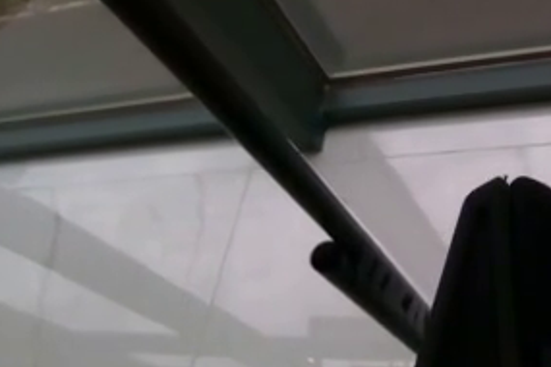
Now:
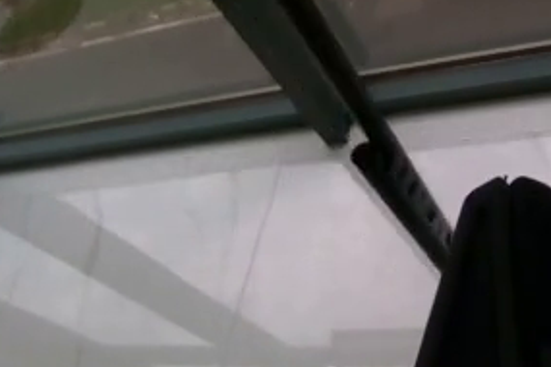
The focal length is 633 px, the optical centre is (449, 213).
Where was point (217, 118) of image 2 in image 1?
[183, 117]
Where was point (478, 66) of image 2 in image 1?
[462, 72]
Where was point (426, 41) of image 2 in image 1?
[407, 44]
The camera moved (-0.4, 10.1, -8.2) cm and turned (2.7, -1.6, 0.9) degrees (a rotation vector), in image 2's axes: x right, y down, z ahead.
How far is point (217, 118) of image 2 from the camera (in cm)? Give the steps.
In image 1: (183, 117)
Lens distortion: small
With the camera's turn undone = (183, 117) rotated by (-2.7, 1.6, -0.9) degrees = (204, 152)
Shift in y = 152 - 118 = 34 px
Pixels from centre = 152 - 213 = -61 px
Depth = (focal length * move down - pixels from centre * move ahead) / shift = (633 * 10.1 - (-61) * (-8.2)) / 34 = (6393.3 - 500.2) / 34 = 5893.1 / 34 = 173.3 cm
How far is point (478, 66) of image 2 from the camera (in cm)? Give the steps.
In image 1: (462, 72)
Lens distortion: small
With the camera's turn undone = (462, 72) rotated by (-2.7, 1.6, -0.9) degrees = (478, 103)
Shift in y = 103 - 66 = 37 px
Pixels from centre = 103 - 213 = -110 px
Depth = (focal length * move down - pixels from centre * move ahead) / shift = (633 * 10.1 - (-110) * (-8.2)) / 37 = (6393.3 - 902) / 37 = 5491.3 / 37 = 148.4 cm
